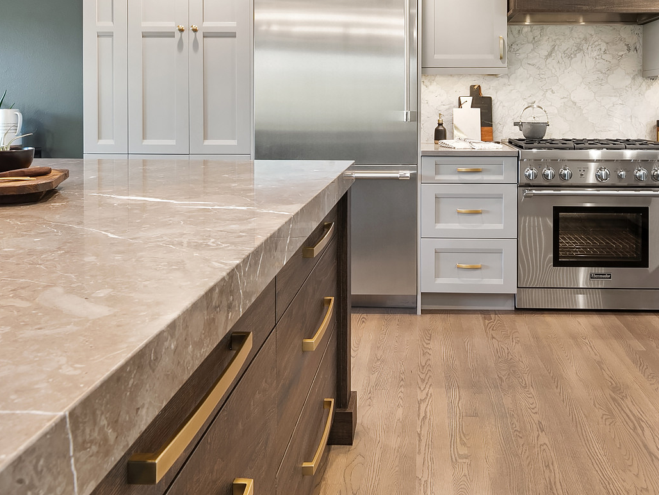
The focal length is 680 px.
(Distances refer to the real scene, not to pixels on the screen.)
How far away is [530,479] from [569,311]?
1.91 metres

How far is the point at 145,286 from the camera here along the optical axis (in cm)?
69

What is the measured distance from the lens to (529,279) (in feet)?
12.1

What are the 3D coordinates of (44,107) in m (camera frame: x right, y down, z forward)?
(-1.88, -0.94, 4.67)

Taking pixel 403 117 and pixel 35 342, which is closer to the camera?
pixel 35 342

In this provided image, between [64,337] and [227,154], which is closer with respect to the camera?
[64,337]

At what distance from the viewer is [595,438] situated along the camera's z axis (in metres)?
2.22

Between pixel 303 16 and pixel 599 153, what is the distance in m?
1.76

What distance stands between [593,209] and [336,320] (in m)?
2.09

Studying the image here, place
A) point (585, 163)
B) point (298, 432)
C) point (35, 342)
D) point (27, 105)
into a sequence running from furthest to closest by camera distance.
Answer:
point (27, 105)
point (585, 163)
point (298, 432)
point (35, 342)

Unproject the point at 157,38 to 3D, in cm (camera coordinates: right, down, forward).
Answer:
(-95, -117, 384)

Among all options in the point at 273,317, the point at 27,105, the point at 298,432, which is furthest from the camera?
the point at 27,105

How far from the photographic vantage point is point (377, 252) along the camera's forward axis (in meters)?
3.80

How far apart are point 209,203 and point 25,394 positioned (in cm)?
90

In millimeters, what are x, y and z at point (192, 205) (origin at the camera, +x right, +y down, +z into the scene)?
(-253, -80, 1298)

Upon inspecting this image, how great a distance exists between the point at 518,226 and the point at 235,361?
304 cm

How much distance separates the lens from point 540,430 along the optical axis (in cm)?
230

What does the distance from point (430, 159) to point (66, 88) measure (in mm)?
2537

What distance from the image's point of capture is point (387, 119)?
3687mm

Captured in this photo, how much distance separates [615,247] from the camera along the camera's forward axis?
3.63 meters

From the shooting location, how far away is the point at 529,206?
143 inches

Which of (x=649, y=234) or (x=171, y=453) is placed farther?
(x=649, y=234)

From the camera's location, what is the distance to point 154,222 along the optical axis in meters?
1.11
